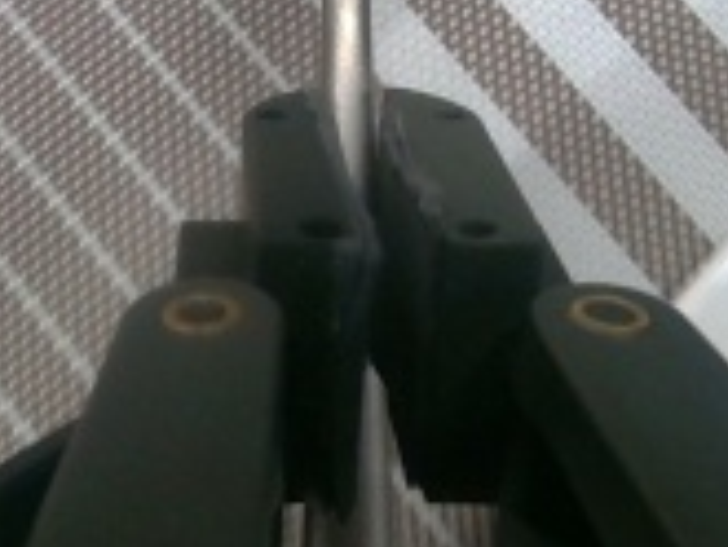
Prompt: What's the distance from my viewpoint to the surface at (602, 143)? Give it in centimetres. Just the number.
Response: 15

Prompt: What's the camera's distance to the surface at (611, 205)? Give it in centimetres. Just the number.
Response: 15

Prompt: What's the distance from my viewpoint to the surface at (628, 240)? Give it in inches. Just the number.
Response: 6

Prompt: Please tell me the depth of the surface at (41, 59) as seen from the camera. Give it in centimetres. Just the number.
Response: 14

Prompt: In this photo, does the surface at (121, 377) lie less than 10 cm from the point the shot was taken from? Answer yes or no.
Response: Yes.

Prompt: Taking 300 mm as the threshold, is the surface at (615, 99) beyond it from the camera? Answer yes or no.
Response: No.

